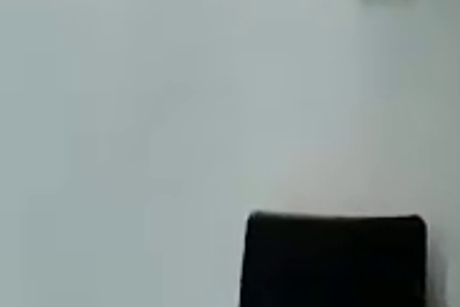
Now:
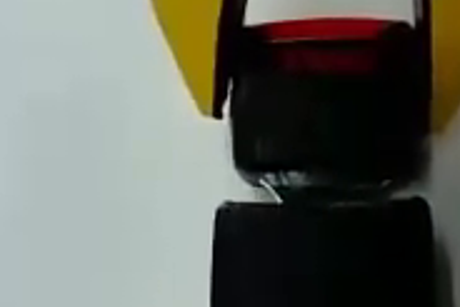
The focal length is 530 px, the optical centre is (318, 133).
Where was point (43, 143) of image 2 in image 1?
[104, 131]
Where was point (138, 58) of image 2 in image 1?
[195, 64]
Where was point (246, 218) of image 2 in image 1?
[270, 225]
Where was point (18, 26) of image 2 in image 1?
[87, 21]
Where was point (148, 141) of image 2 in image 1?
[198, 139]
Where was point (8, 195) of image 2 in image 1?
[69, 175]
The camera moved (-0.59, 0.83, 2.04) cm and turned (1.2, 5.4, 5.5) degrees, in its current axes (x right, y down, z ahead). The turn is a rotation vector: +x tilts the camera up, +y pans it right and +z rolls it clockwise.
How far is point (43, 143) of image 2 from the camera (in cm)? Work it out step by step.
Match in image 1: (104, 131)
Lens distortion: too large to triangulate
Estimated depth ≈ 15.8 cm
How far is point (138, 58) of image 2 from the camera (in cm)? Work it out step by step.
Match in image 1: (195, 64)
Lens distortion: too large to triangulate
Estimated depth ≈ 16.9 cm
